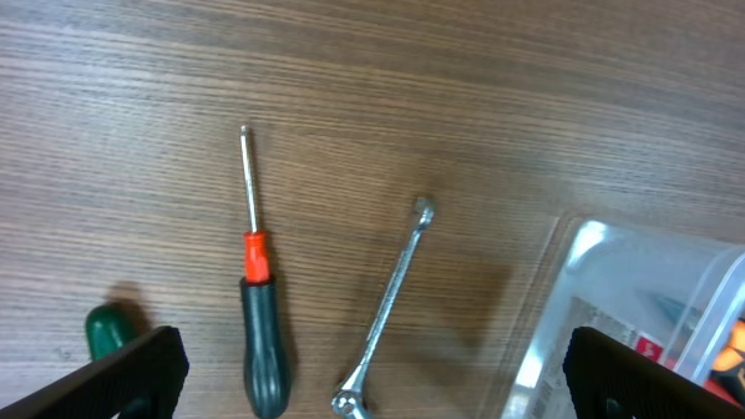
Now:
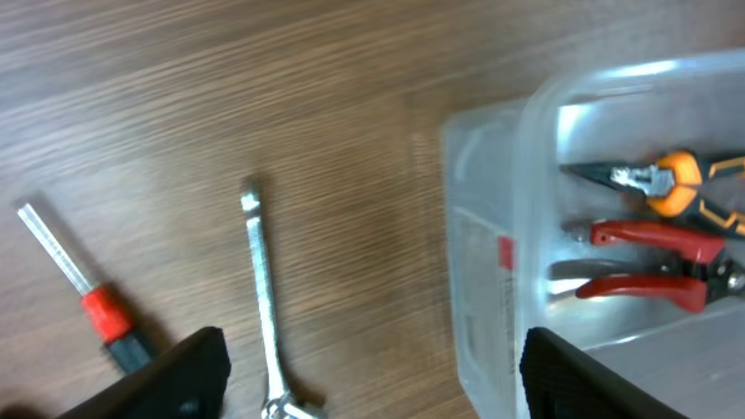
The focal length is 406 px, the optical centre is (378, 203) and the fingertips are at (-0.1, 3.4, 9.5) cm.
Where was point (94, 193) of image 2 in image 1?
[294, 150]
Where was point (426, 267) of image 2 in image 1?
[511, 328]
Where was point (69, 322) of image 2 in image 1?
[214, 249]
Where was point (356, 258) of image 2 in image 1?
[464, 297]
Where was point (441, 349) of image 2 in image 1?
[488, 405]
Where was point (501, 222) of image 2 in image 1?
[643, 326]
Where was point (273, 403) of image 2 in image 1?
[345, 394]
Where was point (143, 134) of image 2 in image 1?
[359, 121]
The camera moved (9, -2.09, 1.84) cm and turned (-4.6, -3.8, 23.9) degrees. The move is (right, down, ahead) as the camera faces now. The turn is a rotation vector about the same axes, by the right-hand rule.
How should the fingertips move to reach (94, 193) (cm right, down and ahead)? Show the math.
Match in image 1: (294, 150)
Lens distortion: small
Without the rotation = (294, 150) rotated by (4.6, 3.8, -23.9) degrees = (299, 151)
Shift in x = 299 - 94 = 205 px
Pixels from centre = 299 - 378 = -79 px
Depth = (focal length * move right - pixels from centre * move ahead) / shift = (406 * 9 - (-79) * 1.84) / 205 = (3654 - (-145.36)) / 205 = 3799.36 / 205 = 18.5 cm
Right of the camera ≈ -13.1 cm
Down from the camera ≈ -0.4 cm
Offset = (right, down, depth) - fingertips = (-13.1, -0.4, 18.5) - (-0.1, 3.4, 9.5) = (-13.0, -3.8, 9.0) cm
Would closing now pinch that exact spot? no
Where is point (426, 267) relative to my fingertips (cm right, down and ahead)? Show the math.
Match in image 1: (511, 328)
Lens distortion: small
Without the rotation = (511, 328) rotated by (4.6, 3.8, -23.9) degrees = (572, 227)
Shift in x = 572 - 426 = 146 px
Pixels from centre = 572 - 378 = 194 px
Depth = (focal length * move right - pixels from centre * move ahead) / shift = (406 * 9 - 194 * 1.84) / 146 = (3654 - 356.96) / 146 = 3297.04 / 146 = 22.6 cm
Right of the camera = (x - centre x) * depth / focal length = (426 - 378) * 22.6 / 406 = 2.7 cm
Down from the camera = (y - centre y) * depth / focal length = (267 - 203) * 22.6 / 406 = 3.6 cm
Offset = (right, down, depth) - fingertips = (2.7, 3.6, 22.6) - (-0.1, 3.4, 9.5) = (2.8, 0.2, 13.1) cm
Would closing now pinch that exact spot? no
